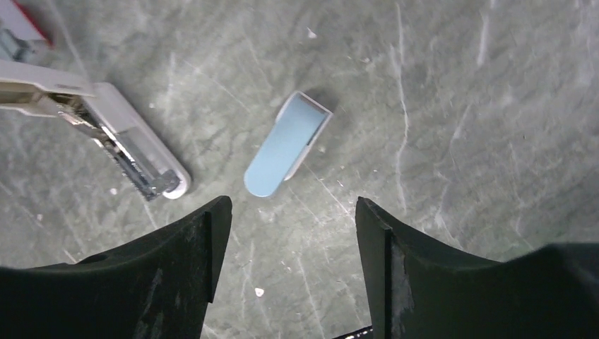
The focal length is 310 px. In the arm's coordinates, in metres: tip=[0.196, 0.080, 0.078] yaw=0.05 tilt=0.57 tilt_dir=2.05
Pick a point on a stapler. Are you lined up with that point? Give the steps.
Stapler: pixel (44, 92)
Going straight down, the gripper lands at: (324, 159)
Offset right in the image: about -0.171 m
Offset up in the image: about 0.048 m
Image right, in the arm's axes = (cos(yaw), sin(yaw)) = (cos(0.05), sin(0.05)) = (0.999, 0.050)
Image up, in the arm's axes = (-sin(yaw), cos(yaw)) = (-0.050, 0.999)
Move = offset right * image right + offset up * image up = -0.171 * (0.999, 0.050) + 0.048 * (-0.050, 0.999) = (-0.173, 0.039) m
Target = tip + move = (0.196, 0.080) + (-0.173, 0.039) = (0.023, 0.119) m
Distance to move = sqrt((-0.173)^2 + 0.039^2) = 0.177 m
Lined up (within 0.02 m)? 0.177 >= 0.02, so no
